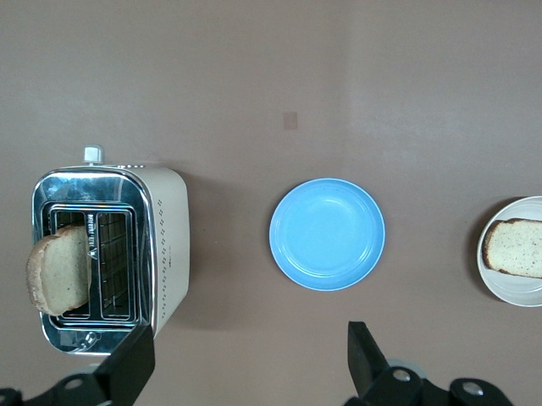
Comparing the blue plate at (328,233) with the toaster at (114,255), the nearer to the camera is the toaster.
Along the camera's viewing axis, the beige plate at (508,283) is 0.58 meters out.
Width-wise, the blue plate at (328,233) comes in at 0.20 meters.
